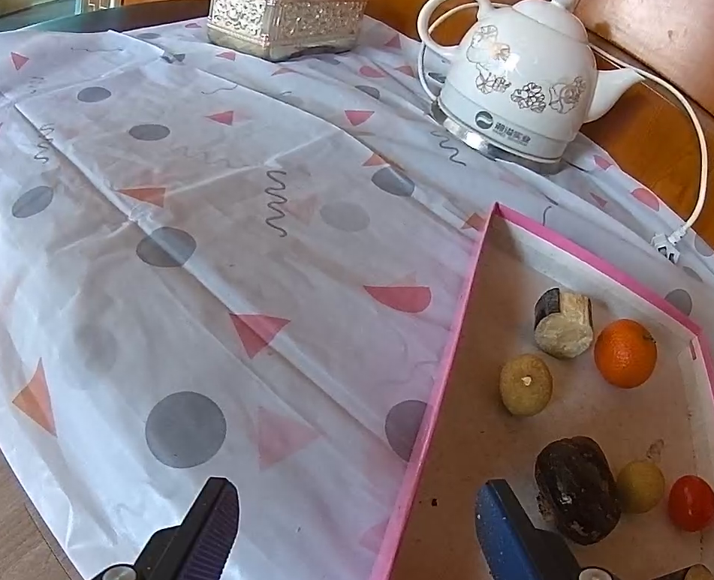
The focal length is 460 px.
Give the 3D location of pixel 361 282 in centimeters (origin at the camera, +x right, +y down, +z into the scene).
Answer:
(0.2, -0.4, 24.5)

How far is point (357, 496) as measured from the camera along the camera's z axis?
158 mm

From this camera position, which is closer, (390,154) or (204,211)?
(204,211)

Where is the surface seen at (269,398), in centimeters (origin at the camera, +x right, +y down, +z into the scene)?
(-3.5, 4.3, 17.7)

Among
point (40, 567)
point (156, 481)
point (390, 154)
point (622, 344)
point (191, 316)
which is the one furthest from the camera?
point (40, 567)

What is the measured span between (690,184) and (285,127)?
0.46 metres

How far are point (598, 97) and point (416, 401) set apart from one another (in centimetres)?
39.4

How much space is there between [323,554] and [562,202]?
0.36 meters

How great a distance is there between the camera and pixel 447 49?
0.44 m

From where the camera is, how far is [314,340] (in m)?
0.21

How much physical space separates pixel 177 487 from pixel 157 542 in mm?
73

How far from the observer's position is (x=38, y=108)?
0.31 m

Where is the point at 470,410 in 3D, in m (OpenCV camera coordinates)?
(0.051, 0.053, 0.198)

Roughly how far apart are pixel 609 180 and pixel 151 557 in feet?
1.85

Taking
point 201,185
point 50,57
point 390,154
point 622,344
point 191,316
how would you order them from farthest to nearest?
point 50,57, point 390,154, point 201,185, point 622,344, point 191,316

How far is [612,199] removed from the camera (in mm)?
473

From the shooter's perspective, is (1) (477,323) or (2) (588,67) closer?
(1) (477,323)

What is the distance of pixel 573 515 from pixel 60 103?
1.510 feet

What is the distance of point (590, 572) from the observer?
0.220 ft

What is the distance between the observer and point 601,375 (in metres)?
0.24

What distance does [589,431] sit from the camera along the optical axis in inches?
8.28

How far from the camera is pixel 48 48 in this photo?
0.40 metres

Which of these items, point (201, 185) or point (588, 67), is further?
point (588, 67)
